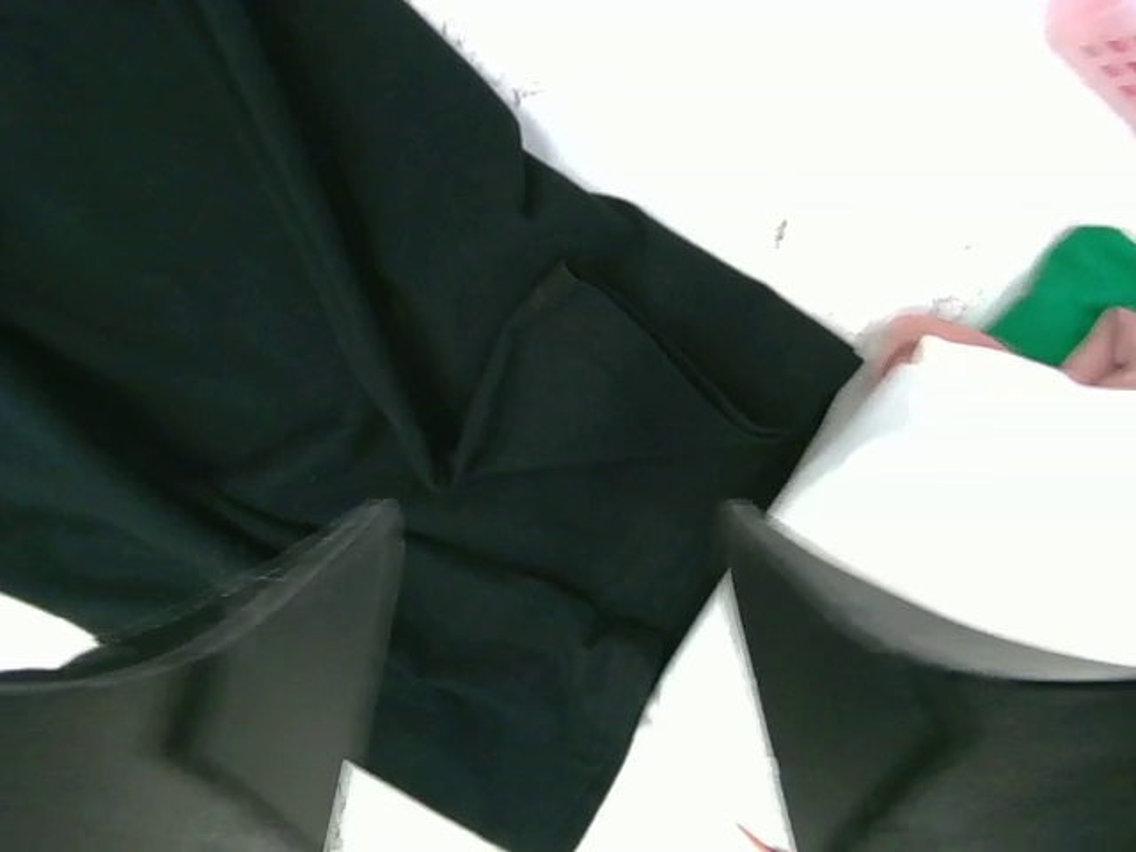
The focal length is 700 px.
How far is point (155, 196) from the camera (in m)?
0.237
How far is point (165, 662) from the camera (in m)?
0.071
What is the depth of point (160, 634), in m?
0.083
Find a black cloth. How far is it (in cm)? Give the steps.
Position in the image: (302, 293)
Endpoints: (185, 597), (485, 86)
Span in the image = √((485 - 185)² + (597 - 86)²) = 593 px
Physical span ≈ 21.7 cm
Depth = focal length × physical span / span in the image = 700 × 21.7 / 593 = 25.6 cm
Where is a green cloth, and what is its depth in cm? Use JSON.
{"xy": [1083, 279], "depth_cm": 25.5}
